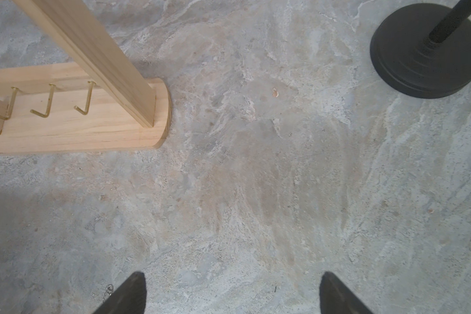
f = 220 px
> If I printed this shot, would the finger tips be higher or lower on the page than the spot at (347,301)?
higher
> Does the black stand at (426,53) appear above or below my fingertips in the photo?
above
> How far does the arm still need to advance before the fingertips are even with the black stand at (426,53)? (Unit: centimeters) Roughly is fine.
22 centimeters
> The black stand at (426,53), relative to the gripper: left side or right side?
right
